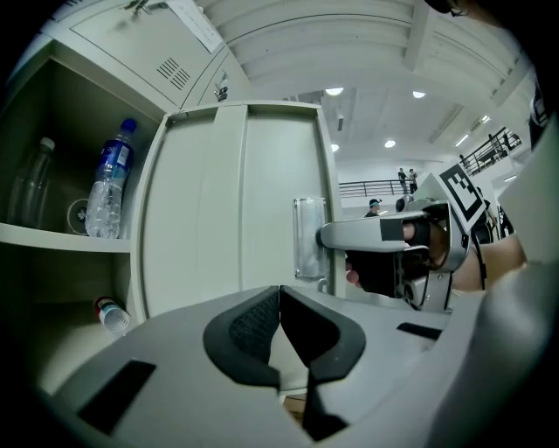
the spot at (220, 190) z distance from camera: 14.0 cm.
dist the spot at (220, 190) to the spot at (362, 193): 601.7 cm.
measured depth of the spot at (180, 290): 13.1 cm.
the spot at (216, 160) or the spot at (362, 193) in front: The spot at (216, 160).
proximity winner the spot at (355, 146) vs the spot at (215, 147): The spot at (215, 147).
the spot at (258, 170) camera distance: 15.8 cm.
estimated 3D distance, the spot at (355, 146) to the spot at (180, 290): 647.5 cm.
